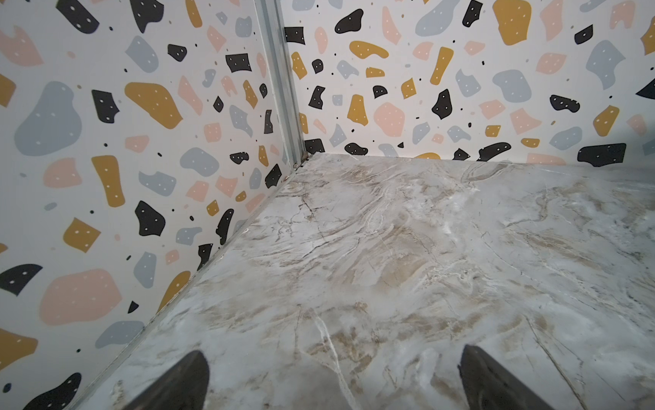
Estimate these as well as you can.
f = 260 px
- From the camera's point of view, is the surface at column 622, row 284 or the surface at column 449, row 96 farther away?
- the surface at column 449, row 96
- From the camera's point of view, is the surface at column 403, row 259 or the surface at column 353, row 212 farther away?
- the surface at column 353, row 212
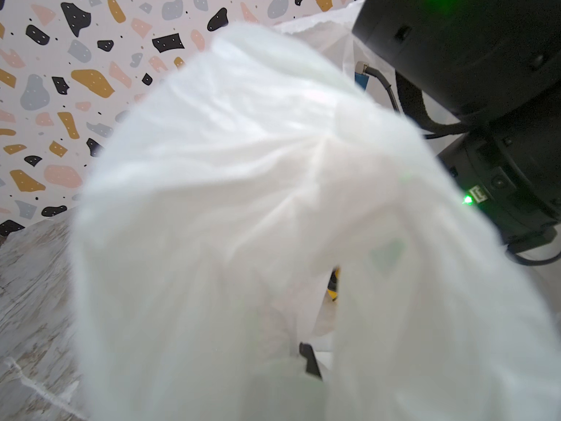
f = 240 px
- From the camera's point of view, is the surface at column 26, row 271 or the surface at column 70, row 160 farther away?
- the surface at column 70, row 160
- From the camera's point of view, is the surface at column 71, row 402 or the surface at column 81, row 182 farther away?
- the surface at column 81, row 182
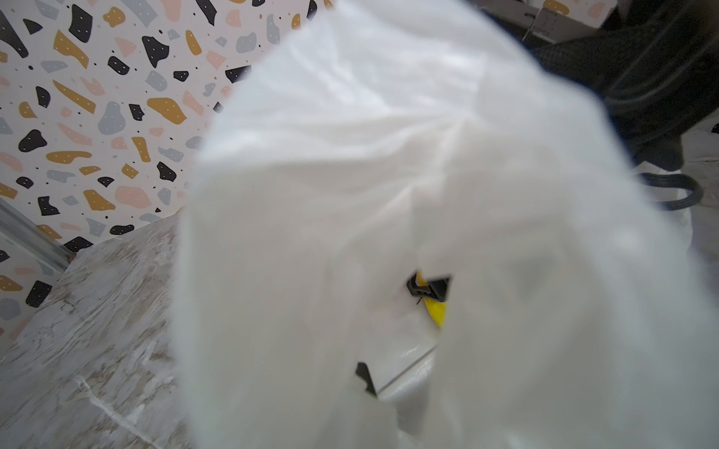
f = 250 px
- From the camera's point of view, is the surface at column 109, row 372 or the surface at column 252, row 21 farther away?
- the surface at column 252, row 21
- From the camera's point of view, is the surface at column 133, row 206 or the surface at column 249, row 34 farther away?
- the surface at column 133, row 206
